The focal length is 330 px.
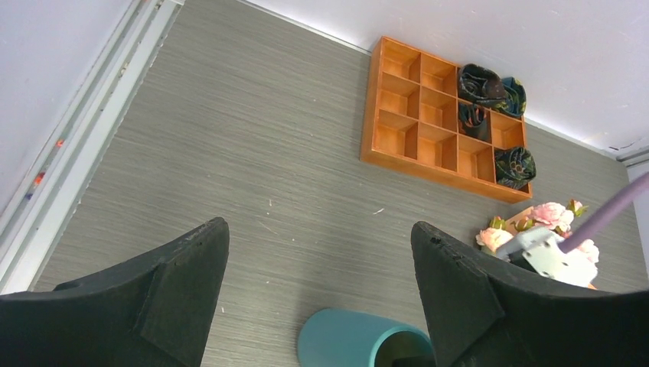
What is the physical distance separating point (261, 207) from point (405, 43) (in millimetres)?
444

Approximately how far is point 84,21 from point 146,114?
6.10 inches

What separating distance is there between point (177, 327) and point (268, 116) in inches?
19.49

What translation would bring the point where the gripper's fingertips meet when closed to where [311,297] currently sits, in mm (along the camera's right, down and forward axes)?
(-17, 146, 337)

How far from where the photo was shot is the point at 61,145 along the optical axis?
1.535ft

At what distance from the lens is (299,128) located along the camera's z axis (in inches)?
22.59

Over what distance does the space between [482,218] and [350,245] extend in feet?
0.940

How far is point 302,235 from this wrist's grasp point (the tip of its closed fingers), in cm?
37.0

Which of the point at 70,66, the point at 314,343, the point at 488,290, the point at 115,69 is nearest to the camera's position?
the point at 488,290

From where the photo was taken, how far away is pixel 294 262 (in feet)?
1.627

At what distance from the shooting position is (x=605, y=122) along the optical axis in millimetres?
765

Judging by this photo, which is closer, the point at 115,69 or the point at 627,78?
the point at 115,69

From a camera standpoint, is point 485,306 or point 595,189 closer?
point 485,306

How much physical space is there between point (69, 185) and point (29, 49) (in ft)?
0.562

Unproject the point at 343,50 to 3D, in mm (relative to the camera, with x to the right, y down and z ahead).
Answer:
(38, -271, 664)

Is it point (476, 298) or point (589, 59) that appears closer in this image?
point (476, 298)

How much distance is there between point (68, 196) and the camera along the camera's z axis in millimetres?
437

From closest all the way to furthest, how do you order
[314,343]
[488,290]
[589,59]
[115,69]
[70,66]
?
[488,290]
[314,343]
[70,66]
[115,69]
[589,59]

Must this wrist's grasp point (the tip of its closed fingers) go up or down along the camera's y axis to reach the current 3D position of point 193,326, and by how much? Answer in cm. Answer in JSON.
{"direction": "down", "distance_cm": 2.9}

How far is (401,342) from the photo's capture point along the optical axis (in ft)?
1.008

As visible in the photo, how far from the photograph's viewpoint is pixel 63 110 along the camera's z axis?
48.8cm

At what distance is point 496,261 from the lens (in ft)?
0.309

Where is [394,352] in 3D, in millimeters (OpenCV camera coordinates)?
(68, 161, 317)

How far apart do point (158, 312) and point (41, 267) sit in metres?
0.441

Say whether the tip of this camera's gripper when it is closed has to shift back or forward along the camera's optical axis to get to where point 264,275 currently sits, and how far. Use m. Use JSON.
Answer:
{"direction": "forward", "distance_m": 0.327}

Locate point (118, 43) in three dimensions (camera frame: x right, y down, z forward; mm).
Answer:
(-341, -236, 542)

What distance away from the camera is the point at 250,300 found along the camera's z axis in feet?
1.506
